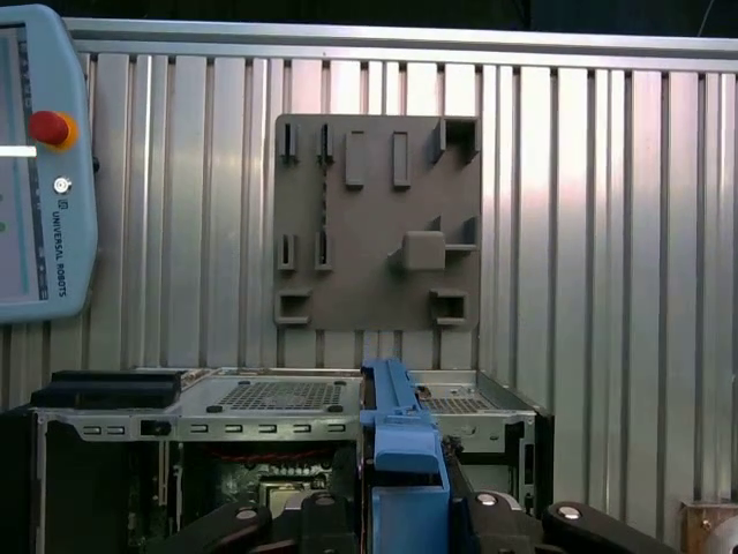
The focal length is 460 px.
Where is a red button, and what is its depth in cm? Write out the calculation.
Position in the image: (47, 126)
Opposite edges: (49, 111), (49, 144)
Size in the image = 144 - 111 = 33 px
Actual size ≈ 2.9 cm
Depth = focal length · actual size / size in the image = 460 · 2.9 / 33 = 40.4 cm
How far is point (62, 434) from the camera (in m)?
0.314
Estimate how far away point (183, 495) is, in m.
0.376
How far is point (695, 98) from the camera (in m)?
0.476
